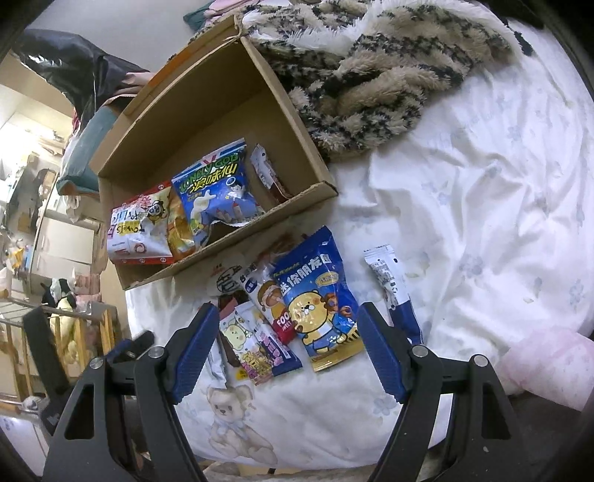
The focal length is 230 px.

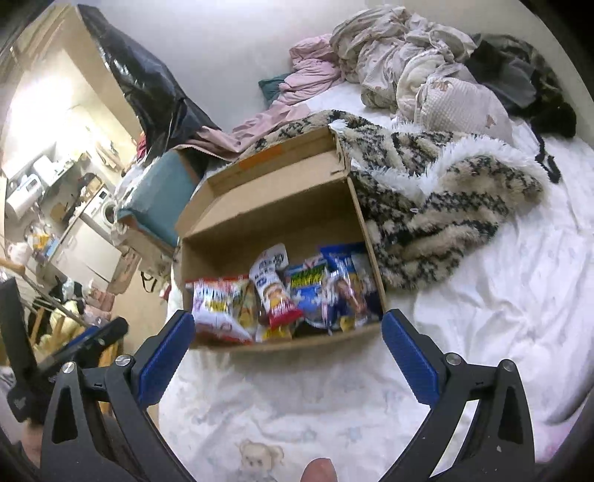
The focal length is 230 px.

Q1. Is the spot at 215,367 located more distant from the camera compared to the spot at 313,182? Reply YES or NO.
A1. YES.

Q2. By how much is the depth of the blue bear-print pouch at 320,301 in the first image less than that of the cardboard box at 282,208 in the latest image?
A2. 5.0 inches.

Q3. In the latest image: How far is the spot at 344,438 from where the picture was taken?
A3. ~8.0 inches.

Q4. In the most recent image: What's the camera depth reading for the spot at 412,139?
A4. ~13.0 inches.

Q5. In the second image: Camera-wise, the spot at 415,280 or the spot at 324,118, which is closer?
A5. The spot at 415,280.

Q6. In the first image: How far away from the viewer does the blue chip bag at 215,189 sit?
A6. ~9.2 inches.

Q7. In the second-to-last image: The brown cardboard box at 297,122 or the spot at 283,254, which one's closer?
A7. The brown cardboard box at 297,122.

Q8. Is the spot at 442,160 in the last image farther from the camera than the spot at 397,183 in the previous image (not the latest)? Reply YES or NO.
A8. YES.

